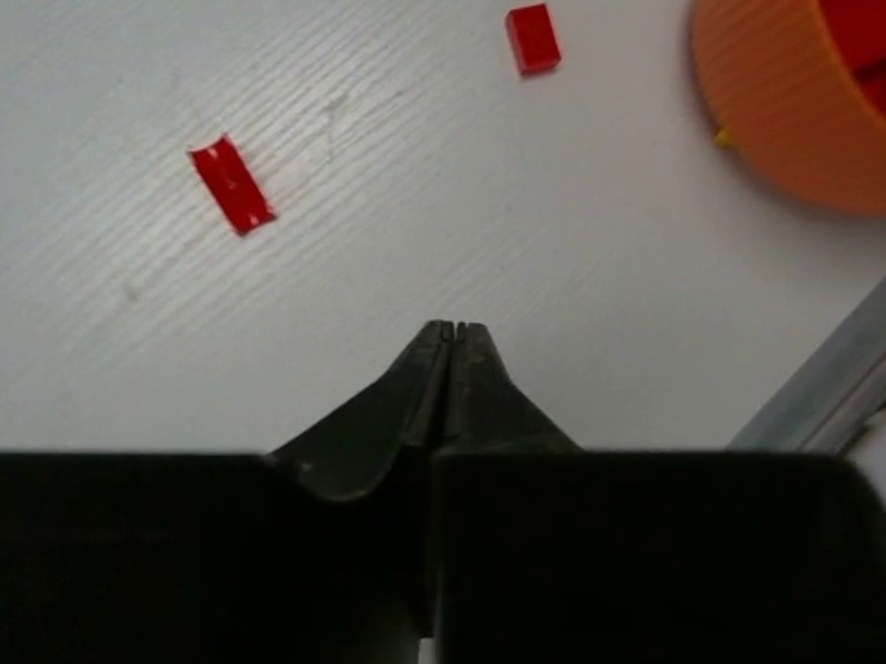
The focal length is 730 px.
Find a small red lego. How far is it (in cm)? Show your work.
Pixel: (528, 24)
Opposite edges: (524, 8), (543, 72)
Span in the image = √((543 - 524)² + (72 - 8)²) = 67 px
True span ≈ 2.6 cm
Depth = focal length · true span / span in the image = 730 · 2.6 / 67 = 28.3 cm
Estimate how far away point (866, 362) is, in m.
0.315
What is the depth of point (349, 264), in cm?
27.5
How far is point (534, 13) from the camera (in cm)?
28.7
